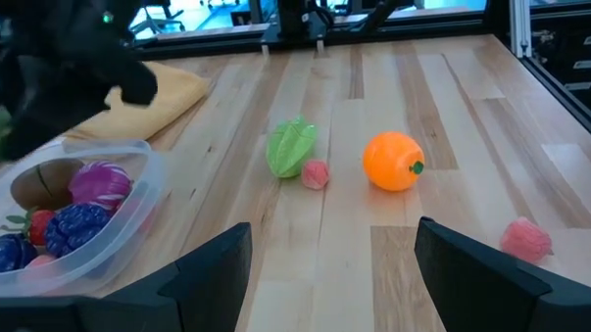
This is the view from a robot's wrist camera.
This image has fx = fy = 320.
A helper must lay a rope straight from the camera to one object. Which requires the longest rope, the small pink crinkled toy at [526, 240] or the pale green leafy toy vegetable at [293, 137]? The pale green leafy toy vegetable
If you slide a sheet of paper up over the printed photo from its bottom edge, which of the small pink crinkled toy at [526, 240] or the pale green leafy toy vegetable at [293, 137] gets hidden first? The small pink crinkled toy
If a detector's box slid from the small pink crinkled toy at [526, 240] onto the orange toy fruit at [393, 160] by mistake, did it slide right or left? Left
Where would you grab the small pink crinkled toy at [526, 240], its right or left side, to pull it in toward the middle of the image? Left
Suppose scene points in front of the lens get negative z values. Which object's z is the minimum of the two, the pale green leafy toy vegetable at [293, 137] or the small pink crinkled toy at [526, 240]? The pale green leafy toy vegetable
